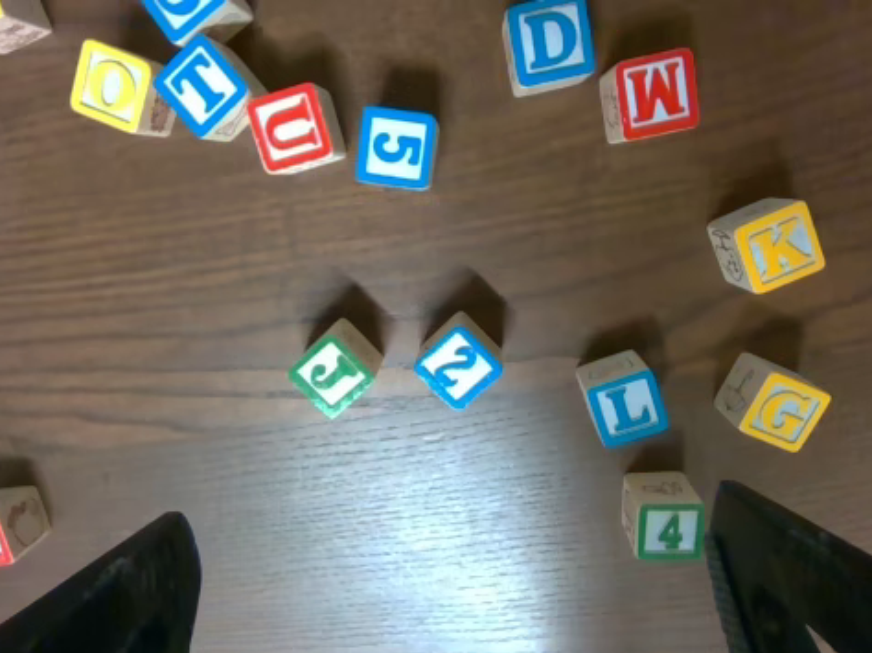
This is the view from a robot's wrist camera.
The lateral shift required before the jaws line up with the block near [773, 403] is 0.148 meters to the right.
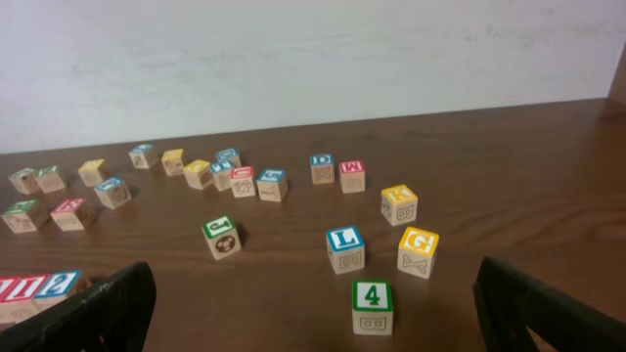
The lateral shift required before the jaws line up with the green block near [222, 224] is 0.095 meters to the left.
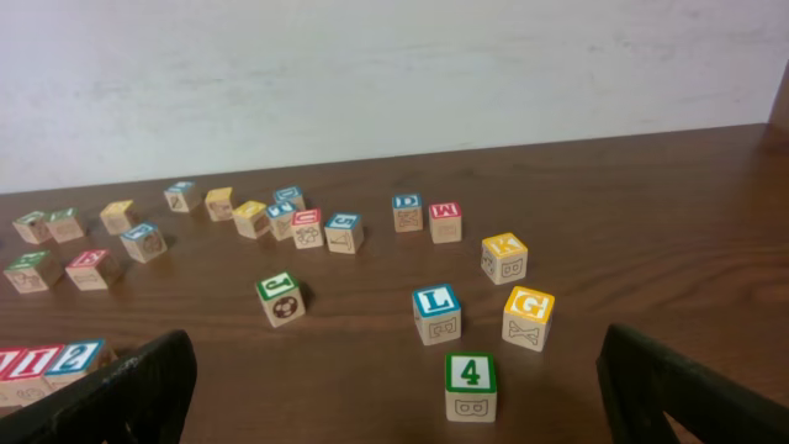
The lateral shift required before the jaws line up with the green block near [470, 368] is 0.049 meters to the right.
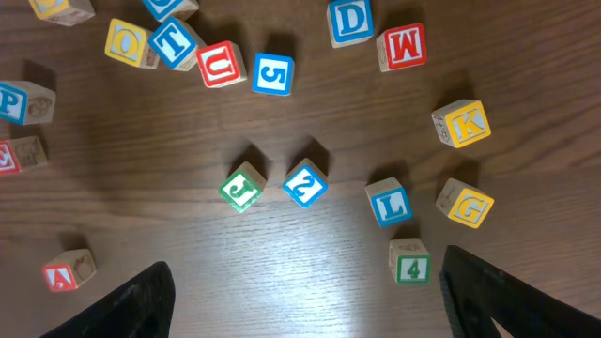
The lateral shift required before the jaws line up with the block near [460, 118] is 0.130 meters to the right.
